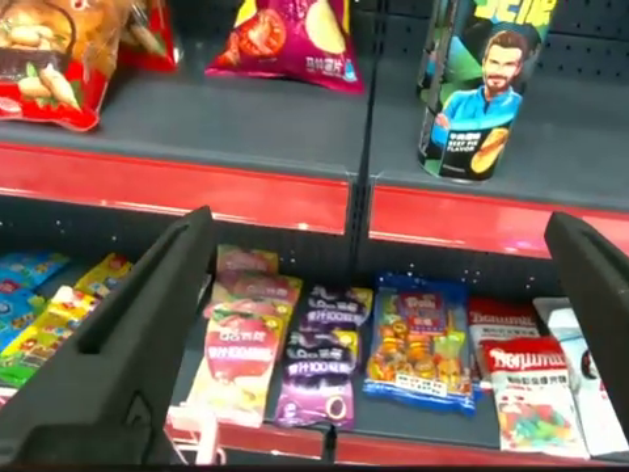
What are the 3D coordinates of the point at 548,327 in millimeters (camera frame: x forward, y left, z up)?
(668, -386, -150)

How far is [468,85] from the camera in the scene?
0.28 meters

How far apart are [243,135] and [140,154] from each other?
7.8 centimetres

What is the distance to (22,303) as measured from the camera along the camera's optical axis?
2.436 feet

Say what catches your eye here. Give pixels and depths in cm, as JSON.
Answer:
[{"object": "green can", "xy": [472, 85], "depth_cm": 27.5}, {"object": "shelf", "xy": [613, 144], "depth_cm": 37.2}]

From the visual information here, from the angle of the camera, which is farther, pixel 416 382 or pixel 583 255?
pixel 416 382

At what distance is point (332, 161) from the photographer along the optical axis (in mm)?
328

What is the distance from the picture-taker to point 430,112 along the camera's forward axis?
312mm

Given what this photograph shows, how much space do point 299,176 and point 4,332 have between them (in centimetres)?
64.4

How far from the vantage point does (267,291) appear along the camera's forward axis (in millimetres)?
741

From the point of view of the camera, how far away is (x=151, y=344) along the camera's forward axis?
0.283ft

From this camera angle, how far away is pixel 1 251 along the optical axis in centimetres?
83.3

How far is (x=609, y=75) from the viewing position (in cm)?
51.0

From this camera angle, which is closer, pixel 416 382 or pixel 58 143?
pixel 58 143

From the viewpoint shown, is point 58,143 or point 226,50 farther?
point 226,50

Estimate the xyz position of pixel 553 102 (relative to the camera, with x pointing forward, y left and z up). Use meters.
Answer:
(0.449, -0.264, 0.147)

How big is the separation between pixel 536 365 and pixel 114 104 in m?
0.64

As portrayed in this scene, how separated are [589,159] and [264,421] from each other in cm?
50.3
